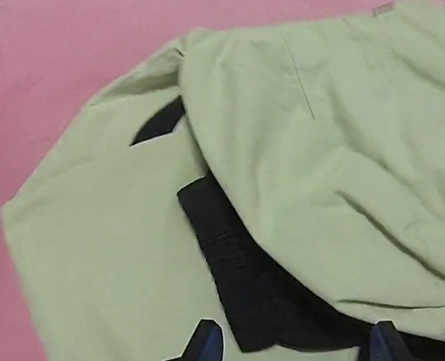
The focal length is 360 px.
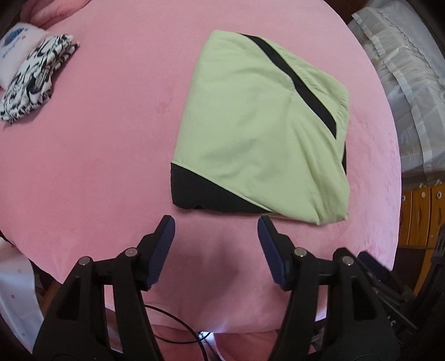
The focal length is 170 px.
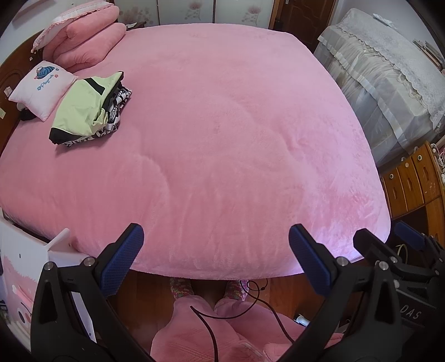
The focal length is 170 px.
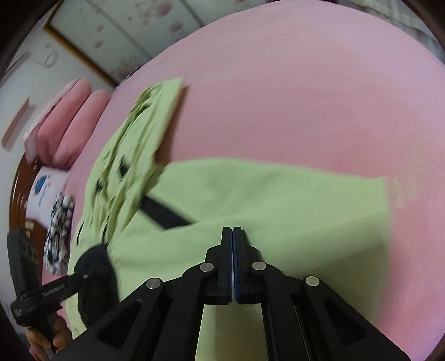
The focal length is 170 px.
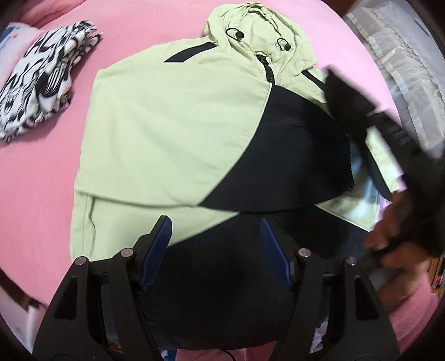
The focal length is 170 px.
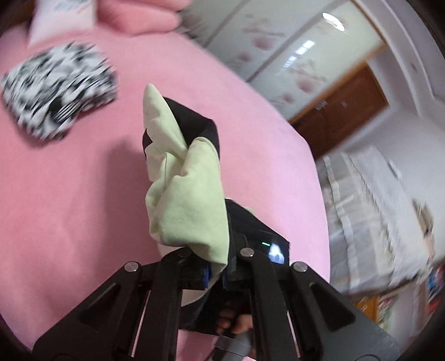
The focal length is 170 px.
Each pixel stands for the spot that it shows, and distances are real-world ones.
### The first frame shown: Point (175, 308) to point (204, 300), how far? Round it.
2 centimeters

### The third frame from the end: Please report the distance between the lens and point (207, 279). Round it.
7 centimeters

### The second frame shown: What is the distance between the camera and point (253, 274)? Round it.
20 centimeters

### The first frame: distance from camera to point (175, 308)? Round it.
24 centimeters

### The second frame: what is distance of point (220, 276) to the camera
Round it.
20 centimeters

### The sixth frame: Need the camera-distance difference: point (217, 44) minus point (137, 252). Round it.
157 centimeters

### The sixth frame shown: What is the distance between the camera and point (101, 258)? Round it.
24 centimeters

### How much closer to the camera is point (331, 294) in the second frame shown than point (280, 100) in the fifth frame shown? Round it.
22 centimeters

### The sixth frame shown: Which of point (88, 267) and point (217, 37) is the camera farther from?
point (217, 37)

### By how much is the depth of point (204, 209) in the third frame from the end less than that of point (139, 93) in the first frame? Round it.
20 centimeters

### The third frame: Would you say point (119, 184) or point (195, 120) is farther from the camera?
point (195, 120)

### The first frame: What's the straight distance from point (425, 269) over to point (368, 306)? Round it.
4 centimeters

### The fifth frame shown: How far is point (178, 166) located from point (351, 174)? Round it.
32 centimeters

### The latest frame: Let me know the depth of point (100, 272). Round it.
23 centimeters

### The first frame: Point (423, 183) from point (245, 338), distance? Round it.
16 centimeters

